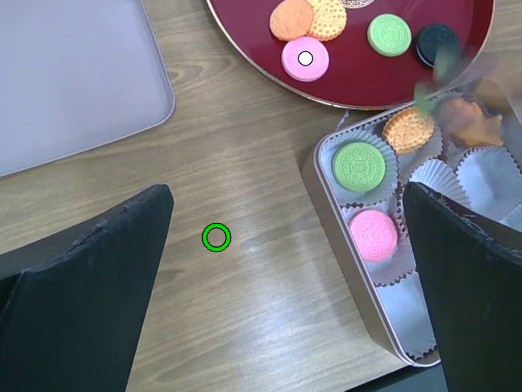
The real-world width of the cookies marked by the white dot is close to 4.5 centimeters.
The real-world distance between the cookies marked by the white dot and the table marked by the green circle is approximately 17.7 centimeters.
